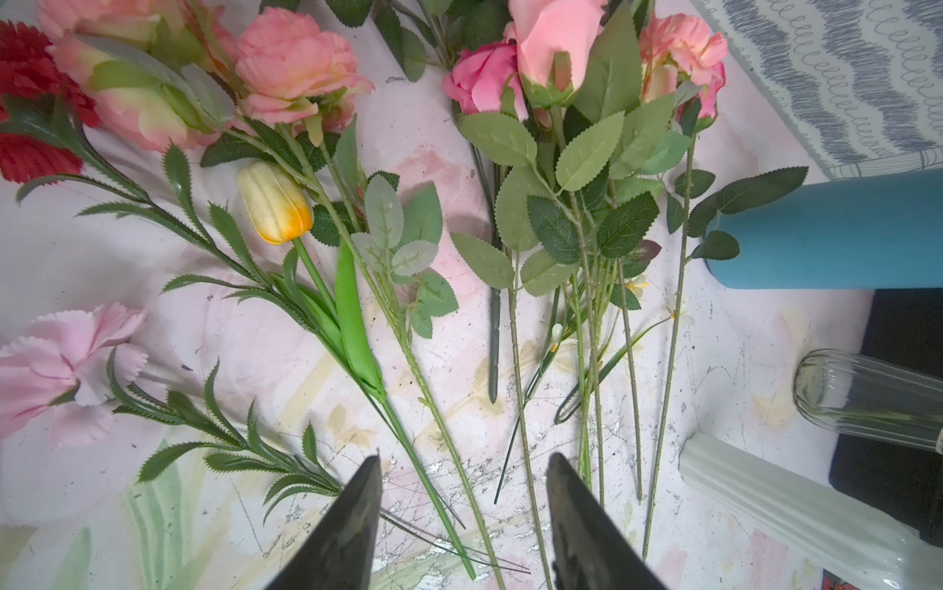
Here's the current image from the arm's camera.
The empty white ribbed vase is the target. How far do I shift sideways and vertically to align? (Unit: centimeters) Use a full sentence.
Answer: Pointing the fingers straight at the empty white ribbed vase calls for a shift of 28.0 cm to the right and 20.0 cm down.
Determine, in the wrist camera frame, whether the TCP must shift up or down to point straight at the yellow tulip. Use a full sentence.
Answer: Seen from the hand camera, aiming at the yellow tulip calls for a shift up.
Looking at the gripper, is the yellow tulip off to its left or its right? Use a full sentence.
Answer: From the hand's current position, the yellow tulip is to the left.
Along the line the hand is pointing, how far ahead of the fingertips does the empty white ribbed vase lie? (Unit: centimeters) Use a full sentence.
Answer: Depth-wise, along the approach, the empty white ribbed vase lies in front of the fingers by 10.9 cm.
